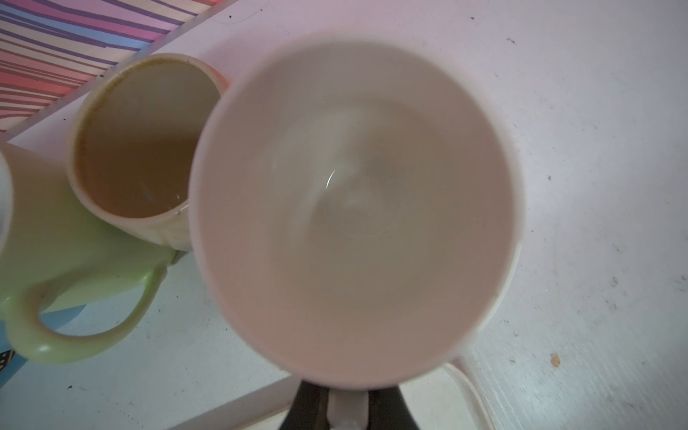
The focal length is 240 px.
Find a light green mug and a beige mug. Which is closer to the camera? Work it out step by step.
Light green mug: at (70, 260), depth ≈ 11.8 cm
Beige mug: at (142, 117), depth ≈ 14.0 cm
Depths: 11.8 < 14.0
Answer: light green mug
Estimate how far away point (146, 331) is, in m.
0.190
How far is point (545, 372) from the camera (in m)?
0.157
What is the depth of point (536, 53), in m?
0.195
